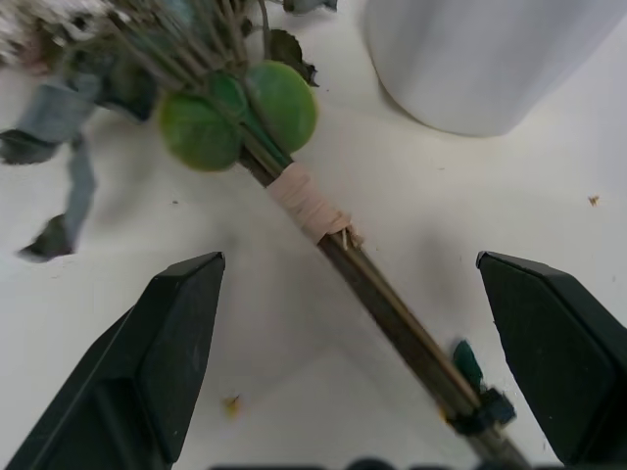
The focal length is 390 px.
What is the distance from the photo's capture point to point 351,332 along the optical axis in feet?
0.42

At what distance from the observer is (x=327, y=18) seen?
0.17 metres

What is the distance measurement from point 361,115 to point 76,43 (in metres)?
0.10

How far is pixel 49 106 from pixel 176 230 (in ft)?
0.17

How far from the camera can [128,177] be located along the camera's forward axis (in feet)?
0.44

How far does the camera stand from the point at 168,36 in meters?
0.11

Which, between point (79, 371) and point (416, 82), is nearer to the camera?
point (79, 371)

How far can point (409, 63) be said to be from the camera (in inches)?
5.14

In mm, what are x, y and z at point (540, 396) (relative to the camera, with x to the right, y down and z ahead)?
(45, 32, 76)

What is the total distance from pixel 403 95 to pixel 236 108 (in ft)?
0.21

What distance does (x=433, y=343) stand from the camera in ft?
0.36

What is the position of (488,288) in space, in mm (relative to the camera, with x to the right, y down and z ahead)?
(46, 13, 100)

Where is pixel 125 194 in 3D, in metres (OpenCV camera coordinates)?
(-0.065, -0.015, 0.133)

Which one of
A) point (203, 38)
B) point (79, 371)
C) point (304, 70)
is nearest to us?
point (79, 371)

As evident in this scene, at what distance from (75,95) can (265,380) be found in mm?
104

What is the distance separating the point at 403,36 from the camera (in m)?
0.13

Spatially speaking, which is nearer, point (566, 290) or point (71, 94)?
point (566, 290)

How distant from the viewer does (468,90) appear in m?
0.13

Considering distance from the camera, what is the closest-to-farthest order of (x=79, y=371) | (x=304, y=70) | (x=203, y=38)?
(x=79, y=371)
(x=203, y=38)
(x=304, y=70)

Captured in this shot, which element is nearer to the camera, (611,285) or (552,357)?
(552,357)

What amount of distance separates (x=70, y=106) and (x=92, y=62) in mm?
15

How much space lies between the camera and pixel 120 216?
13.1 cm

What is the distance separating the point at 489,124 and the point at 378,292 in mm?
79
